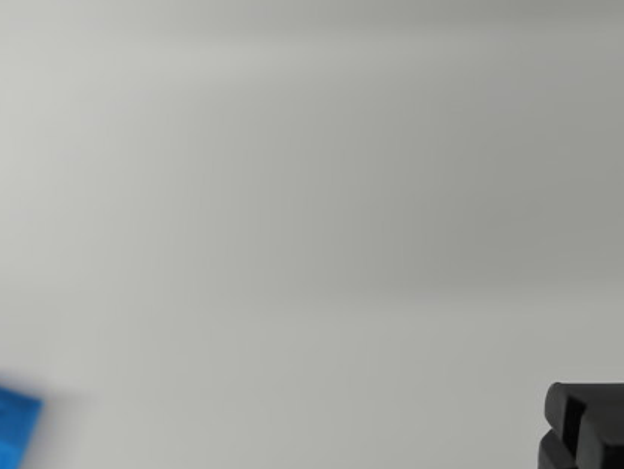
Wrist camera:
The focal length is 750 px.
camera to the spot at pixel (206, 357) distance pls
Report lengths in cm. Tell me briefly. It's roughly 45.8 cm from the lens.
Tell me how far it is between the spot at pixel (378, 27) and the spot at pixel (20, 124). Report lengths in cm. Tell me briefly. About 20.4 cm, straight-line.
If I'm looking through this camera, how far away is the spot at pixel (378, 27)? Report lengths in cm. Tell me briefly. Roughly 41.2 cm.
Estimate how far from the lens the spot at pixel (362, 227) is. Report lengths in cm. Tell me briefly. The spot at pixel (362, 227) sits about 44.4 cm away.
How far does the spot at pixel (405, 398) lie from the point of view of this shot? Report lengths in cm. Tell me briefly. That's 47.9 cm.
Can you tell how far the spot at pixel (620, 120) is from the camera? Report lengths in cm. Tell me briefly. Looks like 44.2 cm.
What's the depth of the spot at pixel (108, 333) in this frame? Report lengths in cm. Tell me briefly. Somewhere near 44.7 cm.
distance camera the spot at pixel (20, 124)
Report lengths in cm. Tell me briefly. Roughly 40.7 cm from the viewpoint.
